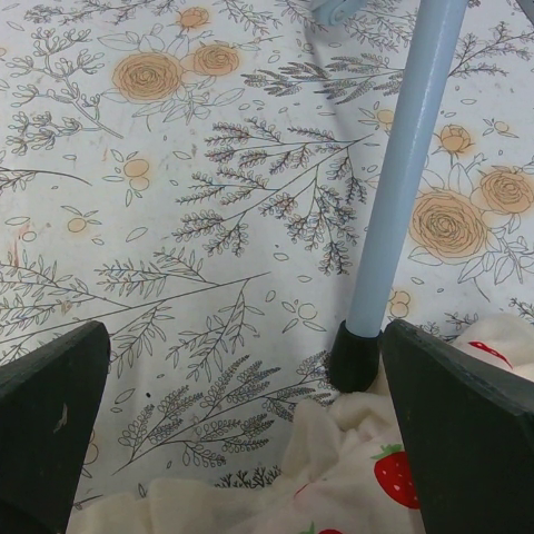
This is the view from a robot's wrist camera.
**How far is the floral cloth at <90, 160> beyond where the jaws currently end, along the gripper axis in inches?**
4.7

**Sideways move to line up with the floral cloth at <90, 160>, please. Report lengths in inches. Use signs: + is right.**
-3.1

